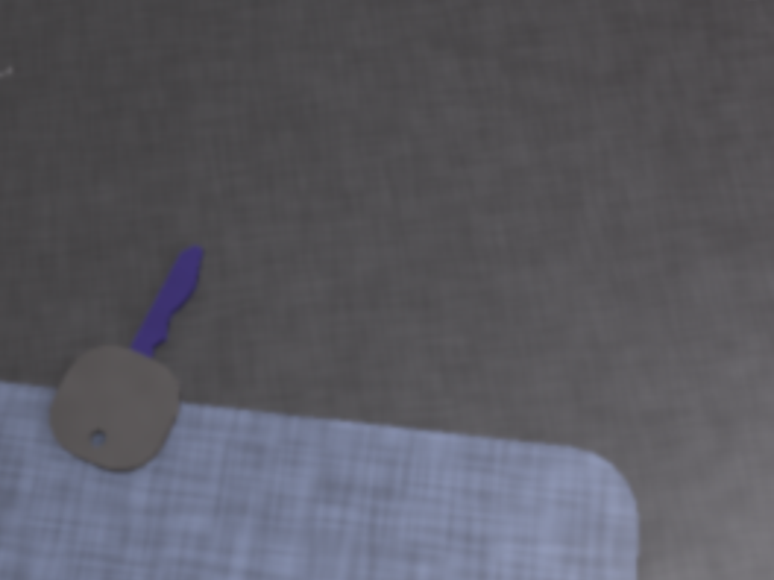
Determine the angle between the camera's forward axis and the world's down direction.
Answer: Approx. 22 deg
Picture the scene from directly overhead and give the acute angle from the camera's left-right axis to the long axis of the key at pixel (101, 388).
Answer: Approx. 67 deg
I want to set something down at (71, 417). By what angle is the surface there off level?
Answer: Approx. 0 deg
